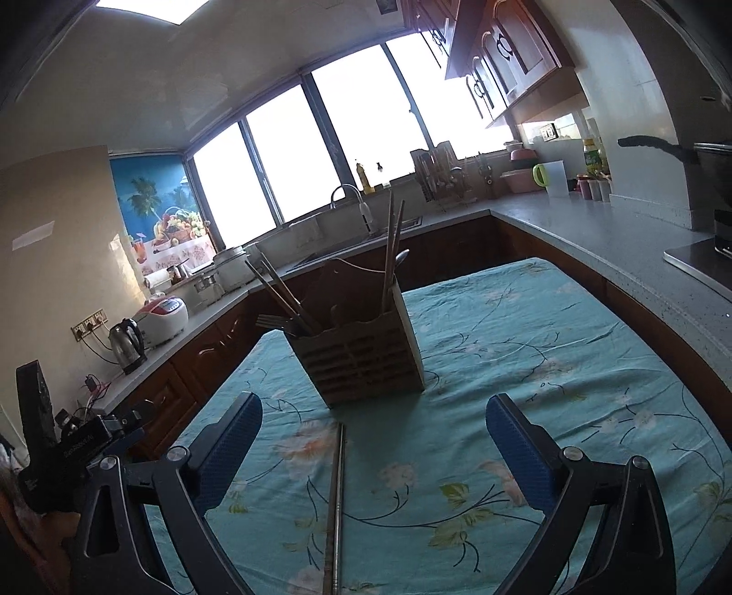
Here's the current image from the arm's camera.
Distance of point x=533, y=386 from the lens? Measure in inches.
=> 10.7 inches
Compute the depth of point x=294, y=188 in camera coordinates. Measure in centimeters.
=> 203.0 centimeters
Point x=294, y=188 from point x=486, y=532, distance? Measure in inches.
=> 91.1 inches
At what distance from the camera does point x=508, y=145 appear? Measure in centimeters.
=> 148.4 centimeters
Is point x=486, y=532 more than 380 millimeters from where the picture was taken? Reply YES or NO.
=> NO
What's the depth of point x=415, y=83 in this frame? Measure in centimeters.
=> 153.2 centimeters
